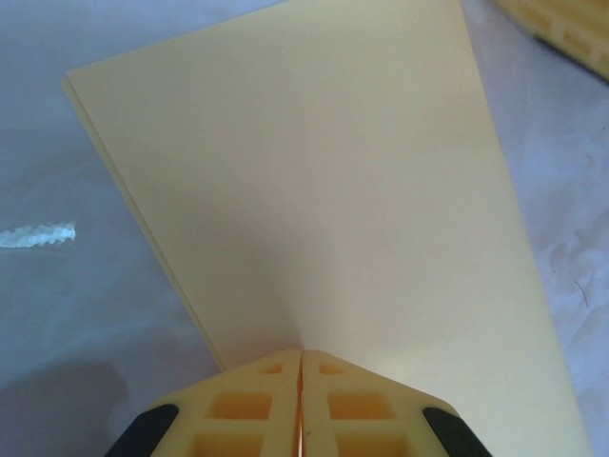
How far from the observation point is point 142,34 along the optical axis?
0.237 ft

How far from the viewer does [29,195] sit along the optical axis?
6.9 cm

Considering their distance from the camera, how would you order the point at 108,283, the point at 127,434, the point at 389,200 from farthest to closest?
the point at 389,200 → the point at 108,283 → the point at 127,434

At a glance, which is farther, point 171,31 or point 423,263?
point 423,263

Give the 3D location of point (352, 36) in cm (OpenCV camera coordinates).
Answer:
(1.3, -4.6, 8.8)

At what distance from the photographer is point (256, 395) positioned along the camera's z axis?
0.070m

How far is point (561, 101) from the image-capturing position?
11.7 centimetres

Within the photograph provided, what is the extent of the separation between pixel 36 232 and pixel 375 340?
83 millimetres

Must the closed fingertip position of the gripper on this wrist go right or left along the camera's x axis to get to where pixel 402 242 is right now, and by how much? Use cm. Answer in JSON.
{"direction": "right", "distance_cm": 2.7}

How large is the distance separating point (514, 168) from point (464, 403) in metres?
0.075

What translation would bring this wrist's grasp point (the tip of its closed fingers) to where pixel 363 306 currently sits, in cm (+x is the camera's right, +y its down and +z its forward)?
(1.6, -1.5, 0.5)

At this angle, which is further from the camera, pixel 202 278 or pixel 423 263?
pixel 423 263

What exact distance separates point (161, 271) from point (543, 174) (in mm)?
117

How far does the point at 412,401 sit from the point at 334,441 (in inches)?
0.72

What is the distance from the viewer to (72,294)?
74 millimetres

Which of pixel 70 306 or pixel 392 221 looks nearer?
pixel 70 306

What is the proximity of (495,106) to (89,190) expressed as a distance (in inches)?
4.22

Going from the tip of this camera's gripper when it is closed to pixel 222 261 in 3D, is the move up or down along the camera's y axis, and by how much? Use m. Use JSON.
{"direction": "up", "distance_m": 0.028}

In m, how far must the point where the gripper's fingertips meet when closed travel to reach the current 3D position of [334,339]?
0.011

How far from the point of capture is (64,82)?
69 mm

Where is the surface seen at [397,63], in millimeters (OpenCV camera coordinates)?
(25, -42, 93)

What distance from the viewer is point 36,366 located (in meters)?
0.073

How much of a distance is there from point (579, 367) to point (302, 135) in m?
0.137

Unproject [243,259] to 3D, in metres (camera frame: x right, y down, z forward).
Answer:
(-0.013, 0.006, 0.086)

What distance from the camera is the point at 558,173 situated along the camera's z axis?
12.0 centimetres

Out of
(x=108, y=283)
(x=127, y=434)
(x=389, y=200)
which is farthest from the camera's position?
(x=389, y=200)

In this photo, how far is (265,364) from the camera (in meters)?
0.081
